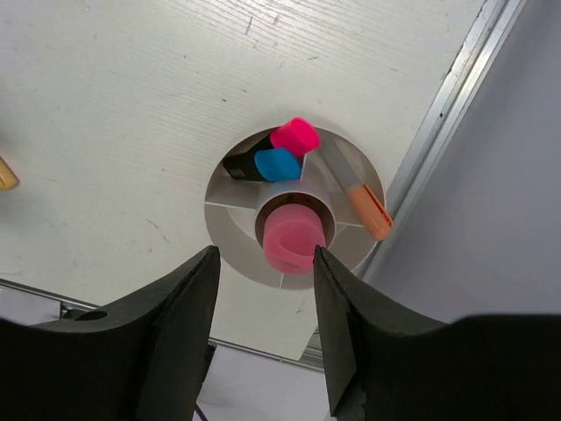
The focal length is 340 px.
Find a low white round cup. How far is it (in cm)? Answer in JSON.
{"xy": [230, 235], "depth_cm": 33.0}
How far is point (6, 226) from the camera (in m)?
0.394
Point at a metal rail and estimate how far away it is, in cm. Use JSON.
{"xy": [447, 132], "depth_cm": 36.2}
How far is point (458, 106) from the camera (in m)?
0.351
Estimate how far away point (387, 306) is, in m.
0.084
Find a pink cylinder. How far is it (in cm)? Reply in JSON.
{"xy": [294, 239], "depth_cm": 22.1}
